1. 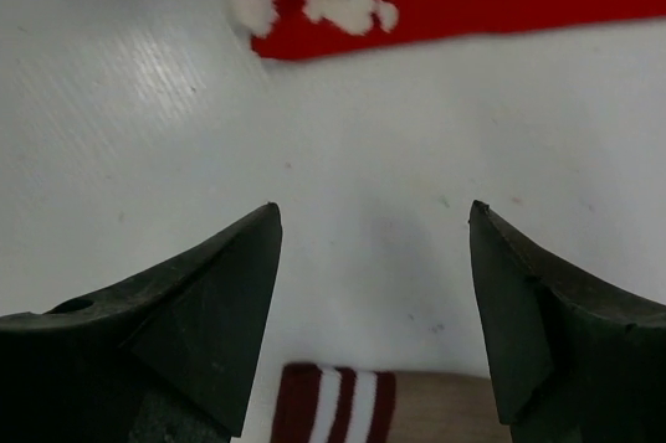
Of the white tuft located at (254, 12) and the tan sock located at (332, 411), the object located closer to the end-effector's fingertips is the white tuft.
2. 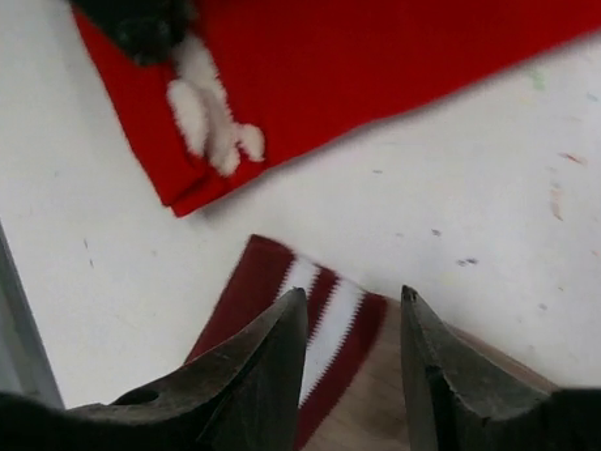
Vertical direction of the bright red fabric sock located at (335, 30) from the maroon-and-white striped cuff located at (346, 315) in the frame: up
